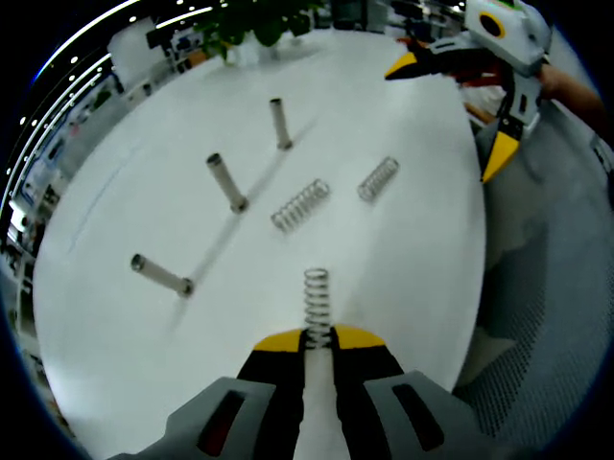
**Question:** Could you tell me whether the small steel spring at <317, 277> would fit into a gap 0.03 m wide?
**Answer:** Yes

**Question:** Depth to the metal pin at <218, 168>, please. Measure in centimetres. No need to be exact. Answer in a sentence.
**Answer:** Relative to the camera, the metal pin at <218, 168> sits at a depth of 12 cm.

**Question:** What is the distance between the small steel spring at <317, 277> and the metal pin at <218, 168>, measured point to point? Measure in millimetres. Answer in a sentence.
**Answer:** The small steel spring at <317, 277> and the metal pin at <218, 168> sit about 102 mm from each other.

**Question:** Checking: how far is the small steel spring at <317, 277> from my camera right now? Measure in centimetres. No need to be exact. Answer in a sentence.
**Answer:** The depth of the small steel spring at <317, 277> is 14 cm.

